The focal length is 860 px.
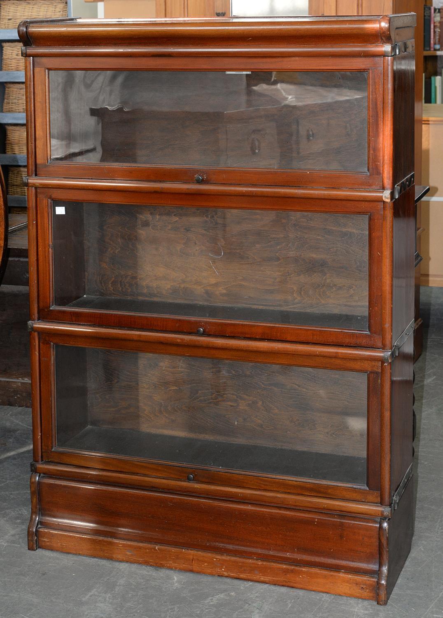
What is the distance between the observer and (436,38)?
6.17 metres

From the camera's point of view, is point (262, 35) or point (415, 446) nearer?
point (262, 35)

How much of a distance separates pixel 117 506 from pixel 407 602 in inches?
34.5

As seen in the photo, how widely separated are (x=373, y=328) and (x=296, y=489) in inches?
20.3

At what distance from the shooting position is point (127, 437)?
2.64 meters

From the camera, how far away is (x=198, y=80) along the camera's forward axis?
2.29 meters

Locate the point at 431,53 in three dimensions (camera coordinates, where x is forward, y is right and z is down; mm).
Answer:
(6098, 1494, -1819)

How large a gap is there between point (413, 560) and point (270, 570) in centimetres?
45

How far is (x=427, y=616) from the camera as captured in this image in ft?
7.47

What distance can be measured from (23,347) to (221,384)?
1557 millimetres

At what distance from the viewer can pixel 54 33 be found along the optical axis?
2.32 m

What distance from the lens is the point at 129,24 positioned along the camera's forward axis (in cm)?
227

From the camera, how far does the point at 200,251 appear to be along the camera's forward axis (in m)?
2.46

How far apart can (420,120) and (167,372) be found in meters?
2.34

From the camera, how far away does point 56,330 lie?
2.52m

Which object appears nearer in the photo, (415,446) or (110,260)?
(110,260)

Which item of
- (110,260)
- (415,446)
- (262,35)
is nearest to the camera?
(262,35)

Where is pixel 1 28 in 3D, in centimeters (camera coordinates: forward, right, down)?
(543, -140, -178)

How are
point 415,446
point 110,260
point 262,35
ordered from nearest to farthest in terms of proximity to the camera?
point 262,35 < point 110,260 < point 415,446

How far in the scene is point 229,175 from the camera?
2281 millimetres

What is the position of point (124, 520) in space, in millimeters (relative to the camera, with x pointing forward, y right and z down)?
(2572, -292, 634)

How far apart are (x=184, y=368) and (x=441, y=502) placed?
107cm
